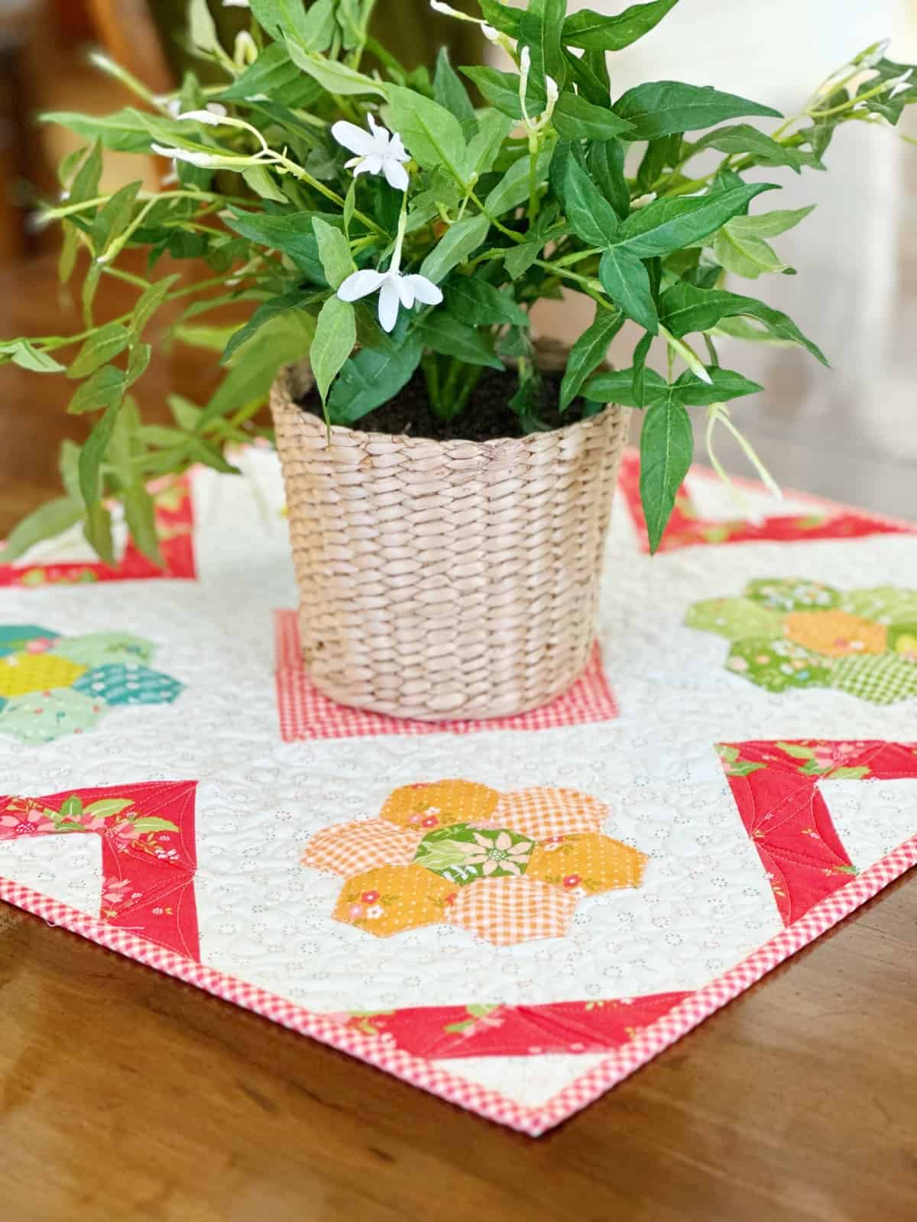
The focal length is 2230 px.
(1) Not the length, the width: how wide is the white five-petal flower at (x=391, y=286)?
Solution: 48 mm
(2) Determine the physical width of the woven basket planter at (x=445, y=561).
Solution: 147 mm
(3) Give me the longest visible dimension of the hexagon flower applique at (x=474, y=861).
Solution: 149 mm
